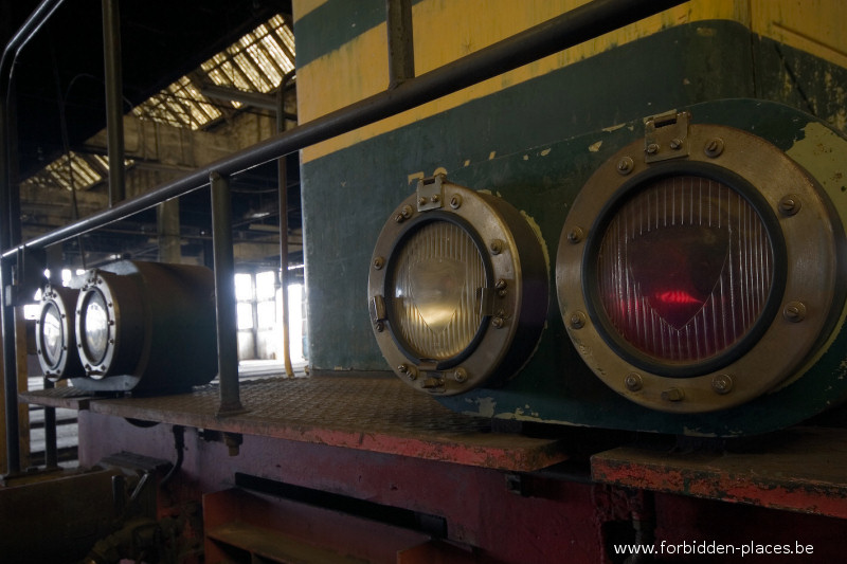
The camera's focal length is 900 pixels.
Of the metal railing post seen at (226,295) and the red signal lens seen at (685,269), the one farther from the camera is the metal railing post.
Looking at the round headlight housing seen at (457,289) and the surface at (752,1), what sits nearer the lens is the round headlight housing seen at (457,289).
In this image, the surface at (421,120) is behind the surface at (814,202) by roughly one hundred thirteen centimetres.
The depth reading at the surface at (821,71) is one hundred sixty-four centimetres.
